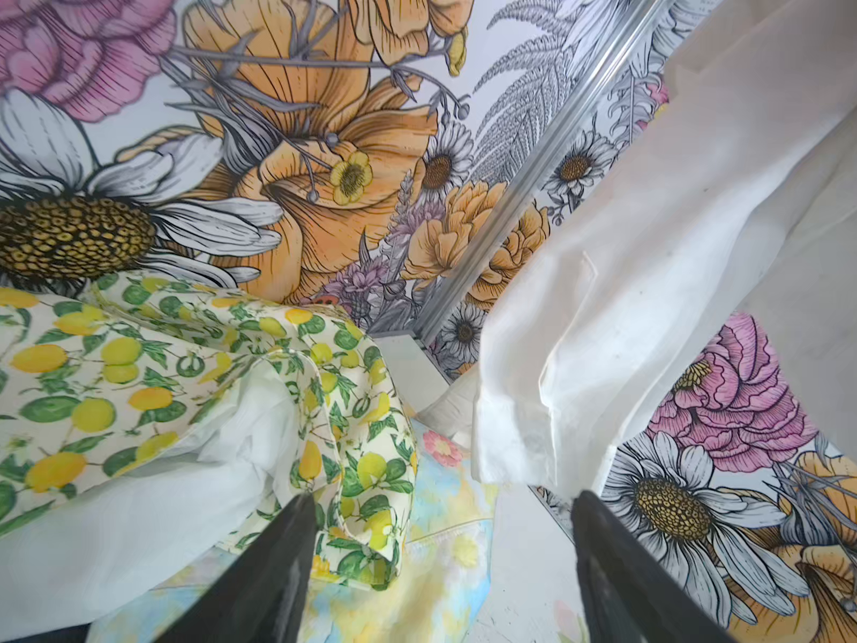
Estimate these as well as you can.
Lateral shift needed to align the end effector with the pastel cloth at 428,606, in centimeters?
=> left by 1.1cm
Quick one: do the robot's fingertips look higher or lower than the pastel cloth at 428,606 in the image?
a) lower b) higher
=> b) higher
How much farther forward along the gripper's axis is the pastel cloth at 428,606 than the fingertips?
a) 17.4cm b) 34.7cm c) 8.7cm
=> c) 8.7cm
